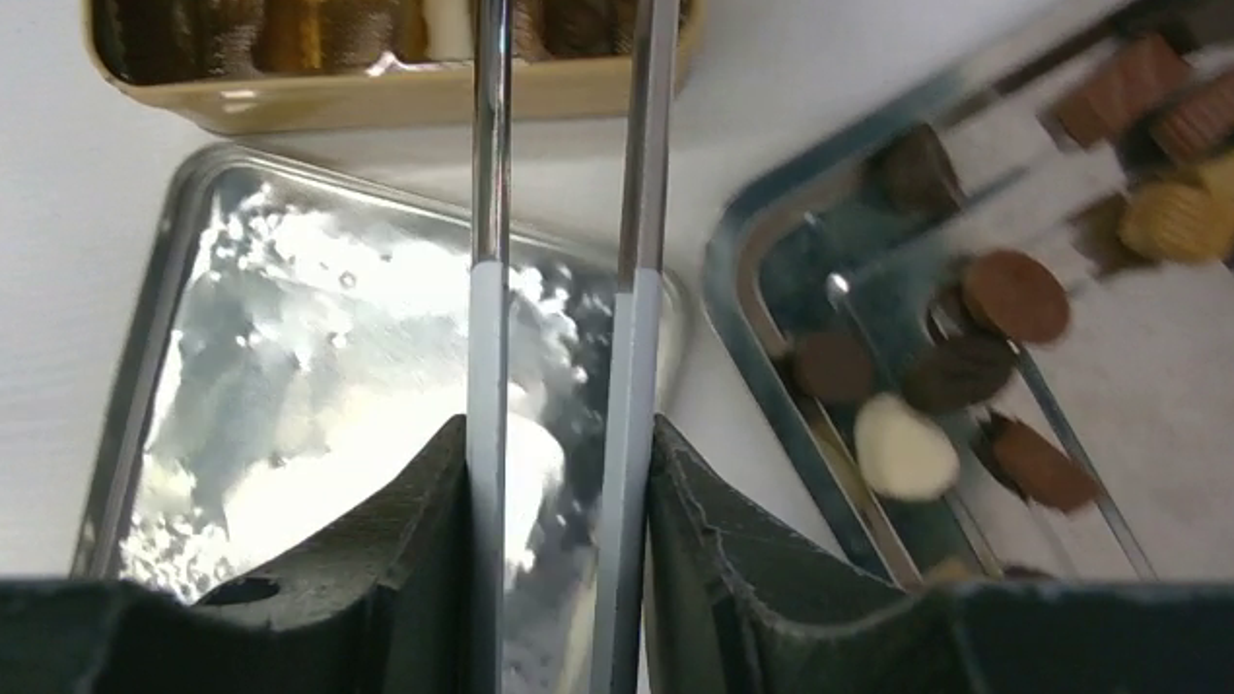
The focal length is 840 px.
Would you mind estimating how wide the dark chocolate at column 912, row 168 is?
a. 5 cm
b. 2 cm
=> b
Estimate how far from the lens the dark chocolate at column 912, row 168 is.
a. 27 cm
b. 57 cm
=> a
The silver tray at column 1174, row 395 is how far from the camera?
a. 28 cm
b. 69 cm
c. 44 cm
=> a
